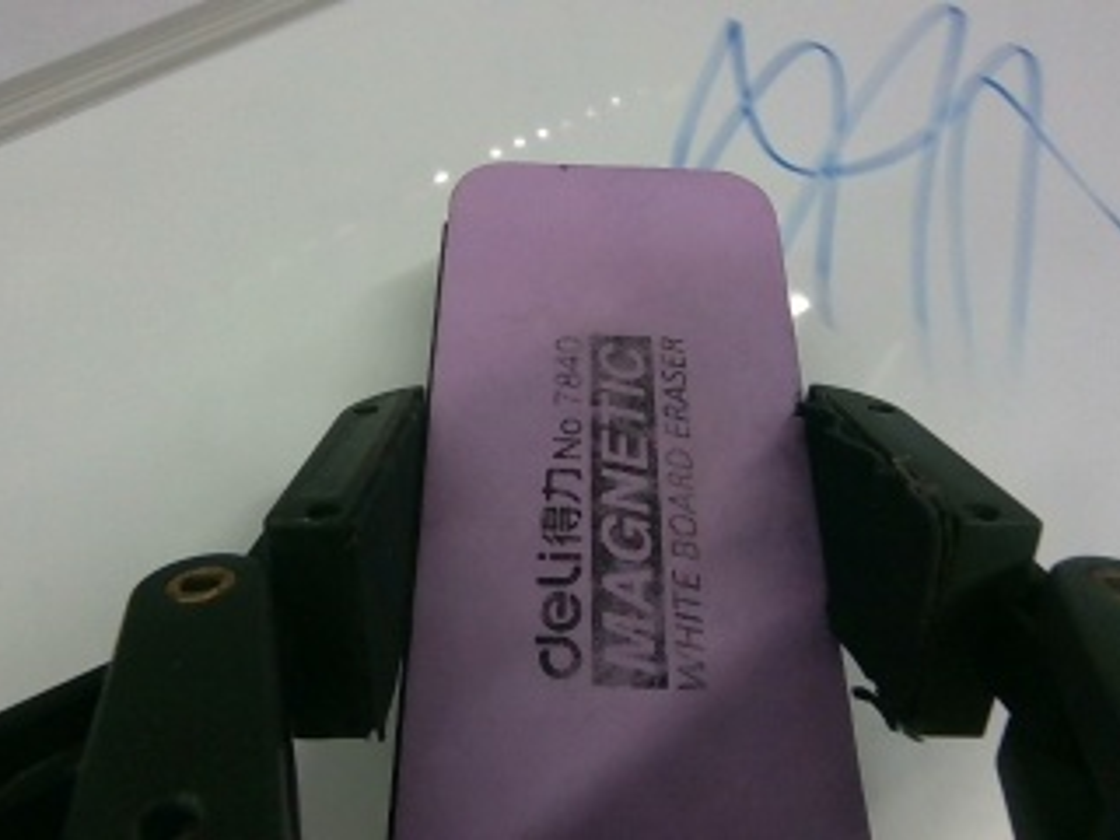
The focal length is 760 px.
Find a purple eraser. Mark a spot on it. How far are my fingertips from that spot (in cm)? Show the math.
Where the fingertips would meet: at (607, 471), depth ≈ 11.4 cm
Purple eraser: at (628, 708), depth ≈ 7.6 cm
Forward = object depth - fingertip depth = 7.6 - 11.4 = -3.8 cm
Right of the fingertips ≈ -0.1 cm
Down from the fingertips ≈ 2.1 cm
Total distance = sqrt(forward^2 + right^2 + down^2) = sqrt((-3.8)^2 + (-0.1)^2 + 2.1^2) = 4.3 cm
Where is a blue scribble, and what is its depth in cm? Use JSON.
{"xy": [946, 92], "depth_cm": 16.5}
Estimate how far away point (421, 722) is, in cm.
7.5
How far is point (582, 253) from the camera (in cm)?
10.0
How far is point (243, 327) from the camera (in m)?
0.144
